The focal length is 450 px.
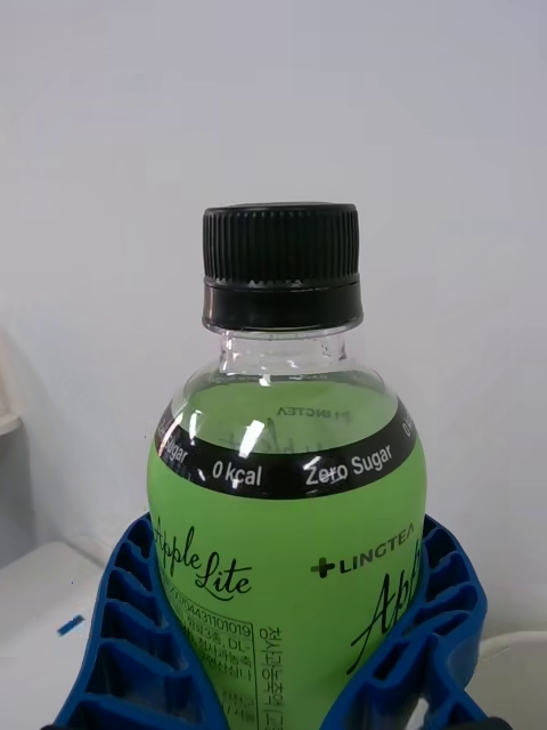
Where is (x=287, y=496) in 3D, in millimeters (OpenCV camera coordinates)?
(4, 34, 116)

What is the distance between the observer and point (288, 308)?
0.405 ft

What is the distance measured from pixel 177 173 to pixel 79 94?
0.509 ft

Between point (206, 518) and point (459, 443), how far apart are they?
261mm

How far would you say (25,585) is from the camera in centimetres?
76.5

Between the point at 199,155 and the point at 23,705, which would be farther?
the point at 23,705

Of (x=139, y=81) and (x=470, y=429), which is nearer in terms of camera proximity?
(x=470, y=429)

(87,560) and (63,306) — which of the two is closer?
(63,306)

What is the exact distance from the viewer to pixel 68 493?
0.834m

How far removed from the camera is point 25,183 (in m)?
0.585

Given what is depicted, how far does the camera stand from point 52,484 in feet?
2.825

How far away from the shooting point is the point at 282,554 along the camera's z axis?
11.7 cm

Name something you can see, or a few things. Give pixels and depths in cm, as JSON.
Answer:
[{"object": "green bottle", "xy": [286, 536], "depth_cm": 11.6}]

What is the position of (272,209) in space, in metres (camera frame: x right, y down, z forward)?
(0.000, -0.041, 0.118)

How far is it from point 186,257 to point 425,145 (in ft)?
0.891

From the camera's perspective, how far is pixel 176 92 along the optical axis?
0.393 m

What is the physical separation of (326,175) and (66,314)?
46.8cm

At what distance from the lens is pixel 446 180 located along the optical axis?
0.288 metres
